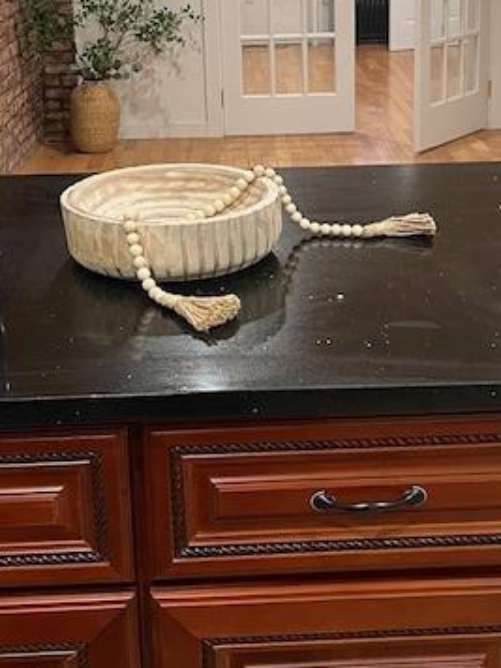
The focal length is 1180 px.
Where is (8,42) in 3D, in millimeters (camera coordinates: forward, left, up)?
(5449, 1142, 1374)

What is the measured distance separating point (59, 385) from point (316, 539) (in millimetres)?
310

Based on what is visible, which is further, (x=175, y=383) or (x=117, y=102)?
(x=117, y=102)

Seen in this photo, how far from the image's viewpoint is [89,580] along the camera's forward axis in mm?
1242

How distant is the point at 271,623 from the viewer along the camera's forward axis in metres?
1.27

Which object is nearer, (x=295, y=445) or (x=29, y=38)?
(x=295, y=445)

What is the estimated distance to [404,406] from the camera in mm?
1154

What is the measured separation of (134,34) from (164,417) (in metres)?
5.27

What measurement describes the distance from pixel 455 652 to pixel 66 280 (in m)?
0.63

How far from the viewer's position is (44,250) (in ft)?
5.21

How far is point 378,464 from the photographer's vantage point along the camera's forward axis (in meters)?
1.21

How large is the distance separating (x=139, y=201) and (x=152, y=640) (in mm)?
615

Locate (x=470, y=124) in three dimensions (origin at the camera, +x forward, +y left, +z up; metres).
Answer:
(6.24, -1.18, 1.13)

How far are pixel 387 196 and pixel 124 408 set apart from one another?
0.77 meters

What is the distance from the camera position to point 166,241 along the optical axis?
138 centimetres

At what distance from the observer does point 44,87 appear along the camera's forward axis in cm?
622

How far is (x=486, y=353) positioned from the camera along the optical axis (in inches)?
47.8

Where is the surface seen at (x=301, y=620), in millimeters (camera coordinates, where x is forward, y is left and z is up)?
(1266, -53, -295)

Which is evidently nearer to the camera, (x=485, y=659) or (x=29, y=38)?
(x=485, y=659)

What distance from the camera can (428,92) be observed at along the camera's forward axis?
577 centimetres

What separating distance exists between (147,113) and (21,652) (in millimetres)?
5306
